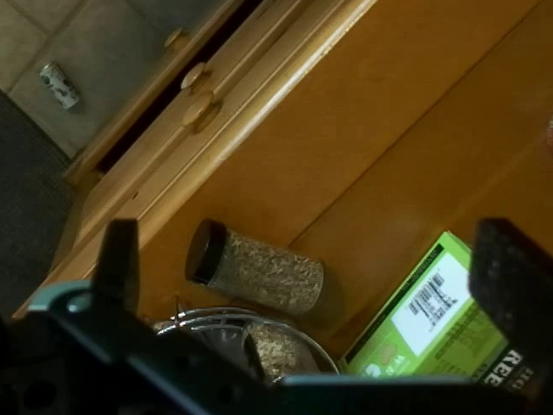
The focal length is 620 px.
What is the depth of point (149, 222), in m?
0.458
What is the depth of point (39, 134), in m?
1.358
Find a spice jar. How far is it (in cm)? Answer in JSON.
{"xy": [252, 271], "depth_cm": 42.1}
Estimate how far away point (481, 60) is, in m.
0.416
